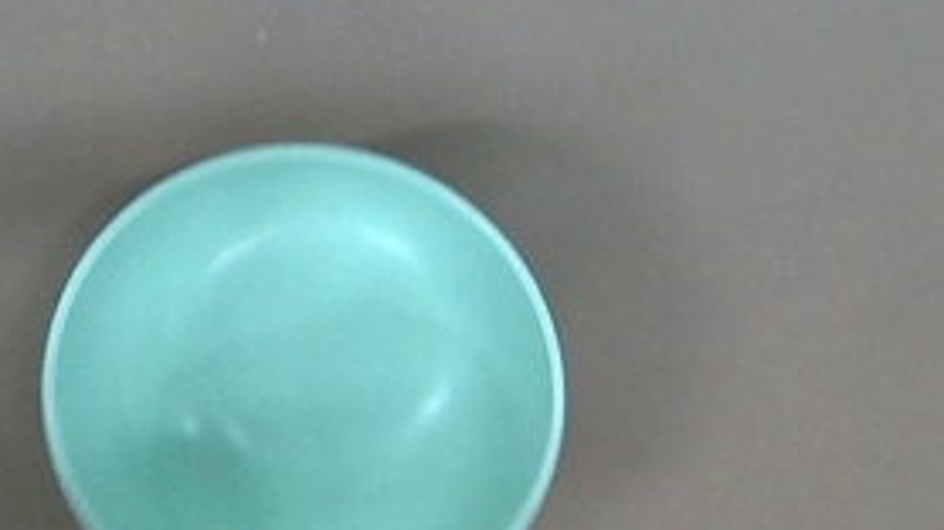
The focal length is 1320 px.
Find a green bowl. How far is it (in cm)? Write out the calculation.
Position in the image: (303, 368)
Edge pixels: (45, 395), (561, 395)
Span in pixels = 561 - 45 = 516 px
True span: about 14.0 cm
Depth = focal length * true span / span in pixels = 1320 * 14.0 / 516 = 35.8 cm
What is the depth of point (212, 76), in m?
0.36
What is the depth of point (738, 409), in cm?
38.7
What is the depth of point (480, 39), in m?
0.36
